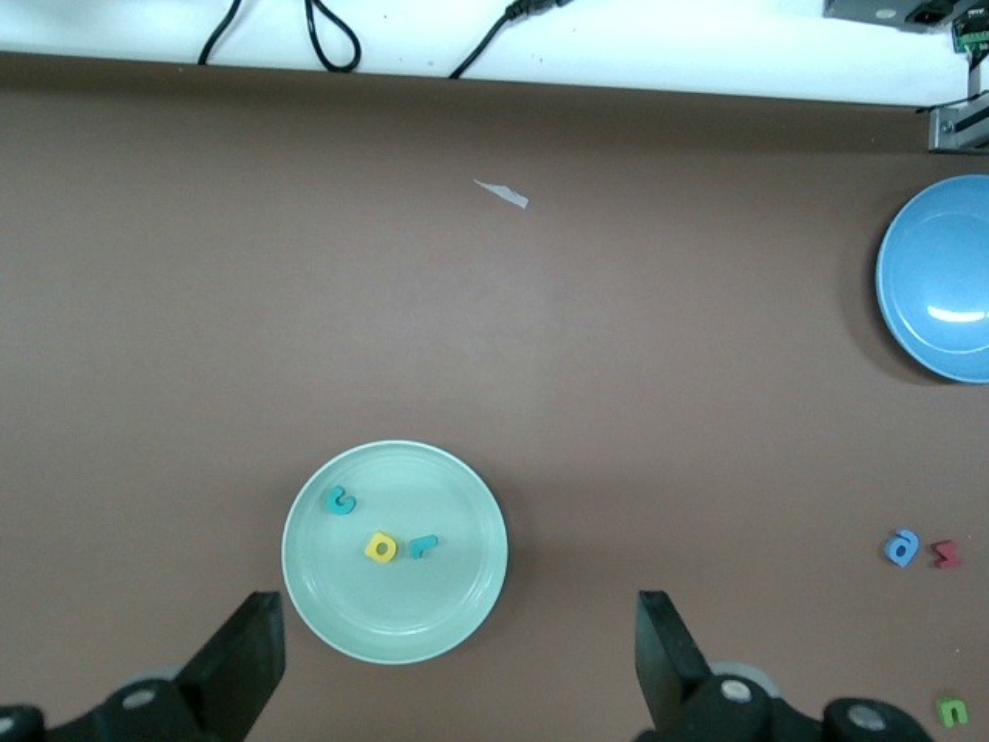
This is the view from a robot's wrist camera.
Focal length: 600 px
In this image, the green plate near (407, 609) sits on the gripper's left.
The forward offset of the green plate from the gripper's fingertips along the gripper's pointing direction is 36.8 centimetres.
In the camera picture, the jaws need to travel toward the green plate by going down.
